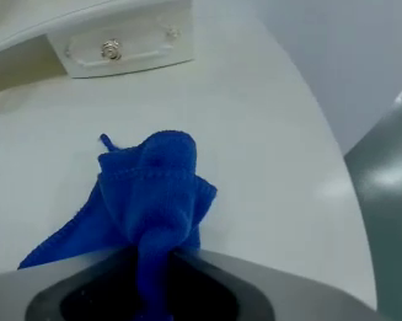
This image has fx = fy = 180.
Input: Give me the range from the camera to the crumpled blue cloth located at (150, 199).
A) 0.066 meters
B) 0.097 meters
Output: B
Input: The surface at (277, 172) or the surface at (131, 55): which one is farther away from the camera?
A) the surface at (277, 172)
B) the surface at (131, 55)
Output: B
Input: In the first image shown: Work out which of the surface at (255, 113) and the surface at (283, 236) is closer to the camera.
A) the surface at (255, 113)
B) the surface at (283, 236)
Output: B
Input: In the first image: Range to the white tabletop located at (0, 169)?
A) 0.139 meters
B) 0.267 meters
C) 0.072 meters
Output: A
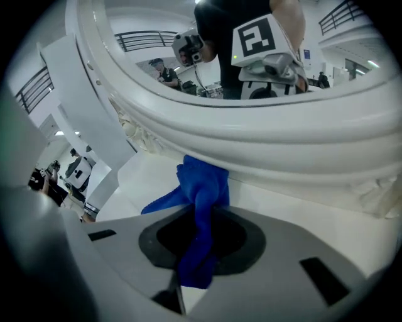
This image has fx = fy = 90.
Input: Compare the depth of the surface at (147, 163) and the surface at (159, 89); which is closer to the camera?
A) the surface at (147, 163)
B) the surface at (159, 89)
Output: B
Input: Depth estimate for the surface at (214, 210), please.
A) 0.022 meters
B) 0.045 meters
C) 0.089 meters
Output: C
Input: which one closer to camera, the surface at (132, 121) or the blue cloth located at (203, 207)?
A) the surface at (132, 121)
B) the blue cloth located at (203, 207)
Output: B
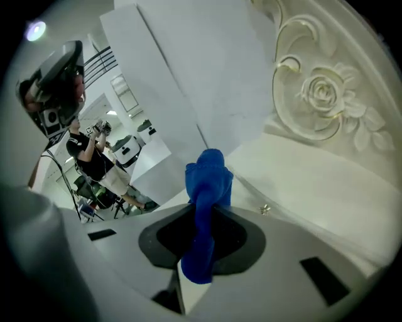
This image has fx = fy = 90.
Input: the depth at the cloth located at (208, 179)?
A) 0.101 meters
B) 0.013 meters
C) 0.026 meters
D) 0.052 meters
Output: A
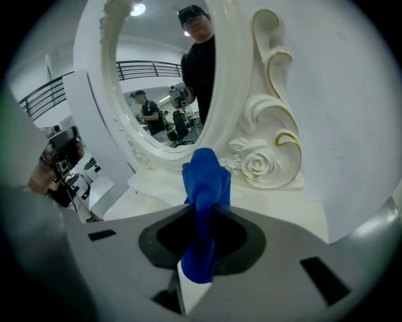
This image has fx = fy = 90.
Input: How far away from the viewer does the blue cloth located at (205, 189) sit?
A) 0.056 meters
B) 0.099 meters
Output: B
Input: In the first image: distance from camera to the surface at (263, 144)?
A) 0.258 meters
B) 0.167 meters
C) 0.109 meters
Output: B
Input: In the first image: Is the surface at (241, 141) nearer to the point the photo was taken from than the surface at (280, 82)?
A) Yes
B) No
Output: A
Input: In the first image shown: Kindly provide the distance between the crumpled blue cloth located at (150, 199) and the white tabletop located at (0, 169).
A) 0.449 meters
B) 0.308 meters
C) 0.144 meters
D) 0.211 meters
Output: D
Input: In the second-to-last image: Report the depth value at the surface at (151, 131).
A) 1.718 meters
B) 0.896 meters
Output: A
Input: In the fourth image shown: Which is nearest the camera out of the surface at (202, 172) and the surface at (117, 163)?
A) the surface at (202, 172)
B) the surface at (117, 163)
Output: A
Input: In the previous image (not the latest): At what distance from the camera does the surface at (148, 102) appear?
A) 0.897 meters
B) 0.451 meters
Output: B
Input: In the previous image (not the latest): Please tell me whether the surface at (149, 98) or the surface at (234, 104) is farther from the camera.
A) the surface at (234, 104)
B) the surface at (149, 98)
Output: B
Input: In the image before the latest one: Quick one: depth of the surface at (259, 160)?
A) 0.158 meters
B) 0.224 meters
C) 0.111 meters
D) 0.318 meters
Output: A
